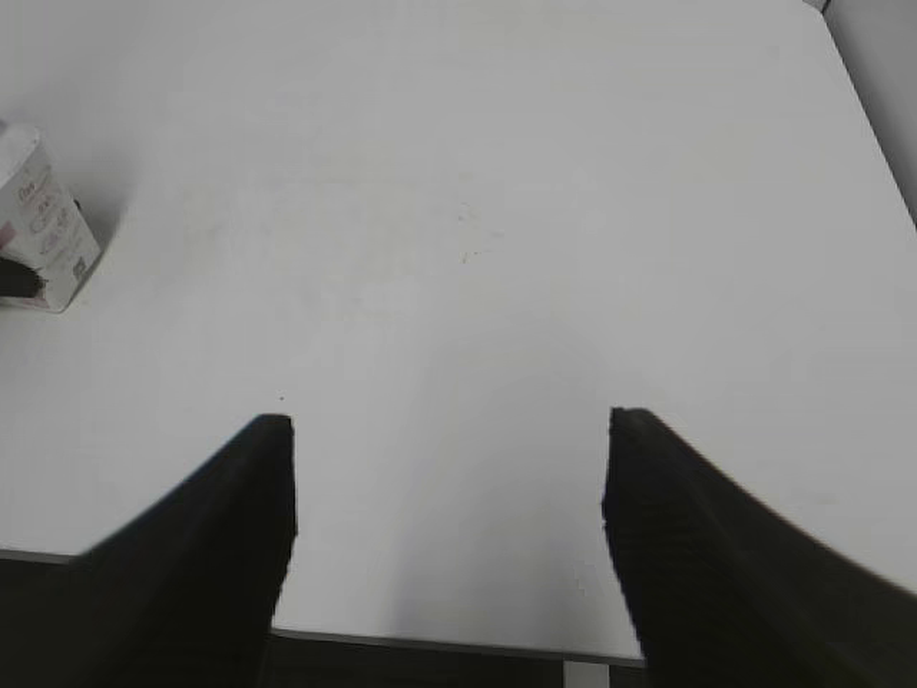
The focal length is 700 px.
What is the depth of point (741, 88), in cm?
58.9
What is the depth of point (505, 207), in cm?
49.2
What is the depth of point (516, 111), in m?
0.555
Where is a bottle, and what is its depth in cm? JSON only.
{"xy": [39, 222], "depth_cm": 37.4}
